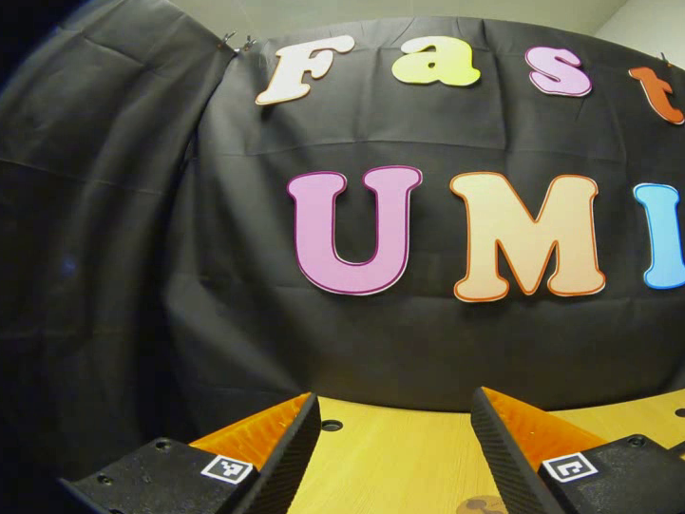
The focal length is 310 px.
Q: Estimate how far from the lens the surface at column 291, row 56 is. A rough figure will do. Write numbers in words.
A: thirty-three inches
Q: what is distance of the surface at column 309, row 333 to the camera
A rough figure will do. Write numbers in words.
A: twenty-eight inches
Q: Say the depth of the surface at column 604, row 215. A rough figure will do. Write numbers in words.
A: nineteen inches
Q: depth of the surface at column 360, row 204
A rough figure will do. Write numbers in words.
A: twenty-six inches
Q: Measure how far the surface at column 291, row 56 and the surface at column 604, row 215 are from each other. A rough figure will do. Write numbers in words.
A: forty-four inches
